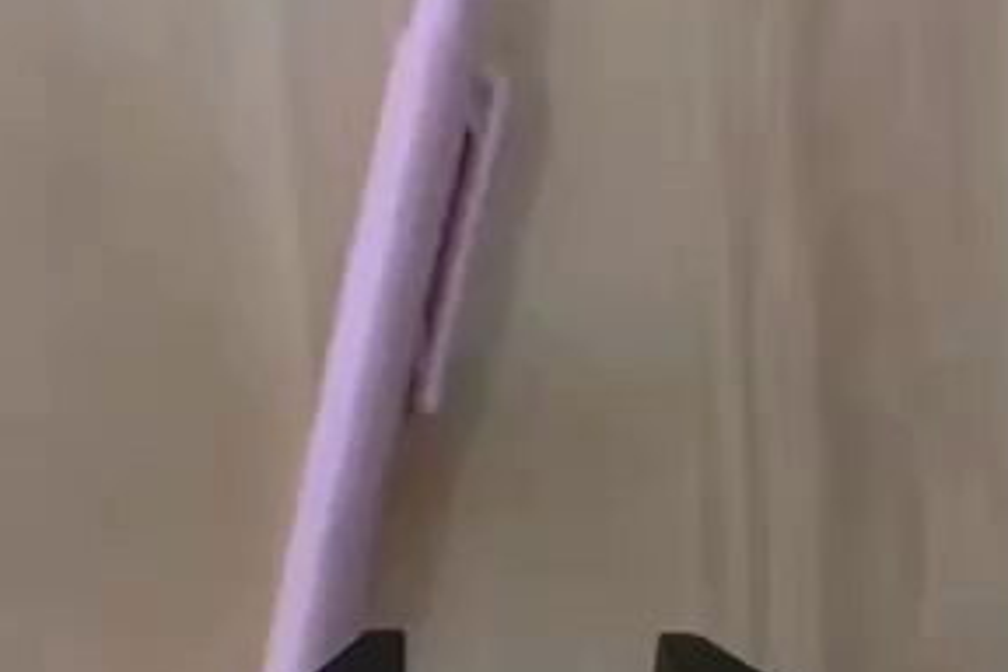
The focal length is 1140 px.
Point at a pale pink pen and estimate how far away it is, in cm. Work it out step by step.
Pixel: (418, 201)
Edge pixels: (334, 317), (450, 343)
Size in pixels = √((450 - 334)² + (343 - 317)²) = 119 px
True size ≈ 1.3 cm
Depth = focal length · true size / size in pixels = 1140 · 1.3 / 119 = 12.5 cm
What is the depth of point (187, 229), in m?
0.122
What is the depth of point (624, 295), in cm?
13.1
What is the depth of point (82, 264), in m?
0.120
